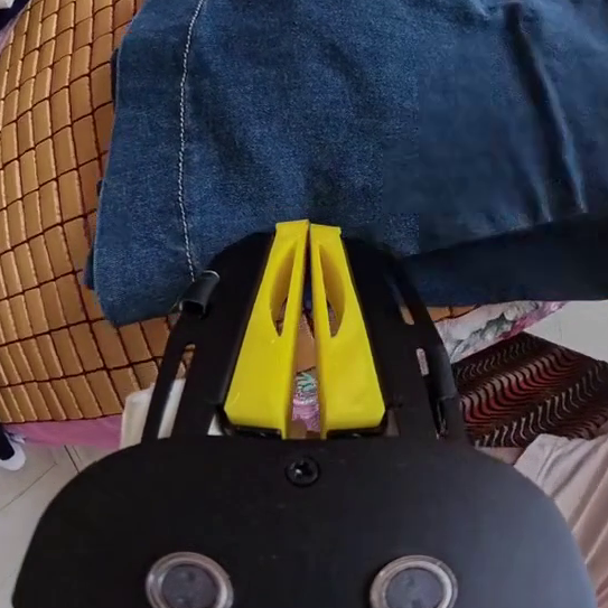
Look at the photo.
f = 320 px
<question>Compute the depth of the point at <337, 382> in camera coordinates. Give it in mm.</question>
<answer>74 millimetres.</answer>
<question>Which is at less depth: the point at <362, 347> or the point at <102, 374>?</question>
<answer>The point at <362, 347>.</answer>
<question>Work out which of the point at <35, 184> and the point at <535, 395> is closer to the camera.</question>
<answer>The point at <35, 184>.</answer>
